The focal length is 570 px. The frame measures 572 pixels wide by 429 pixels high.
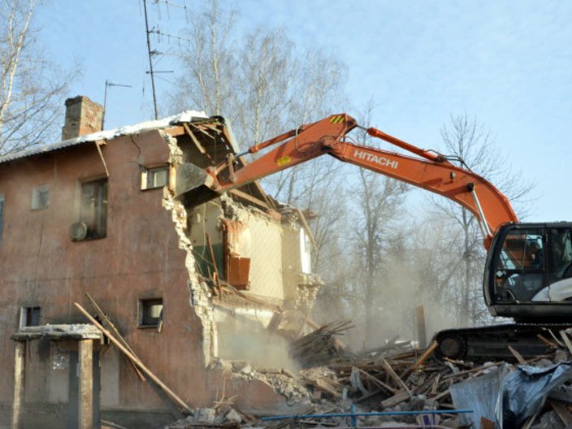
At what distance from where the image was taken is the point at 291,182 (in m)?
28.1

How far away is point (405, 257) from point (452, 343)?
22.2m

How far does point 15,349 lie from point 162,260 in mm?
4427

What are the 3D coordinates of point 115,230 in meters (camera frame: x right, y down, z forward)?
(-4.05, 0.38, 13.36)

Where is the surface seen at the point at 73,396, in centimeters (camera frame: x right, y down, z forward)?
(-484, 413, 1269)

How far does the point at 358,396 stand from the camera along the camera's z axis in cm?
1091

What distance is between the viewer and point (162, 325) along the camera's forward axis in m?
12.2

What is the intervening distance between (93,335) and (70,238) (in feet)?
9.94

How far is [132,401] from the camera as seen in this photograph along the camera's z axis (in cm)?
1213

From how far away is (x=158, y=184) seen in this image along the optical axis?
13.2 metres

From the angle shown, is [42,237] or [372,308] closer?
[42,237]

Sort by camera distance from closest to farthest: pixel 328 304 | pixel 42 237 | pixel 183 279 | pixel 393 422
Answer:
pixel 393 422
pixel 183 279
pixel 42 237
pixel 328 304

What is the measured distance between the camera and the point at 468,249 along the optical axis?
965 inches

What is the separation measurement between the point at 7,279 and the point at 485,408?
12.3 metres

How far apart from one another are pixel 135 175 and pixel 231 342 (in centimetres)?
473

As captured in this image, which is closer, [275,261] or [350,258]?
[275,261]

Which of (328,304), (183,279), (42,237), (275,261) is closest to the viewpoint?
(183,279)

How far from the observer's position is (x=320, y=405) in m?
10.4

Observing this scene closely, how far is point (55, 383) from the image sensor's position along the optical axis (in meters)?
13.1

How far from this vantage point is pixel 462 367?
35.1ft

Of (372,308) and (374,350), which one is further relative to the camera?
(372,308)

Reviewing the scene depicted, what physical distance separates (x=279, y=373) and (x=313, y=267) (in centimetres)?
1851

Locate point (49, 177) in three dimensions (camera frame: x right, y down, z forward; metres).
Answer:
(-6.20, -0.97, 14.69)
